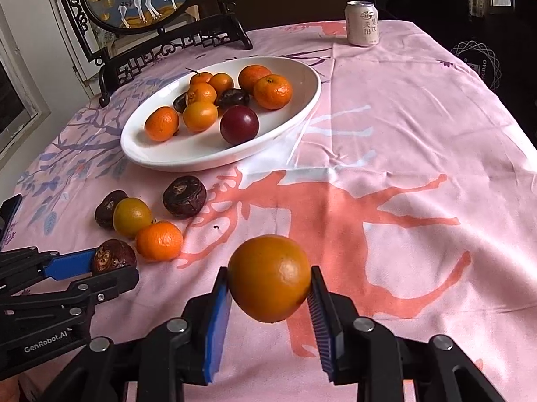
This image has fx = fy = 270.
Measured in 3D, the distance from the smooth orange citrus fruit located at (x=269, y=269) to the pink printed cloth located at (x=429, y=211) is 14.0 centimeters.
The width of the smooth orange citrus fruit located at (x=269, y=269) is 3.4 centimeters.
From the viewpoint of this photo, the pink printed cloth located at (x=429, y=211) is 17.5 centimeters away.
Looking through the camera, the white plate located at (x=186, y=152) is about 28.1 centimeters away.
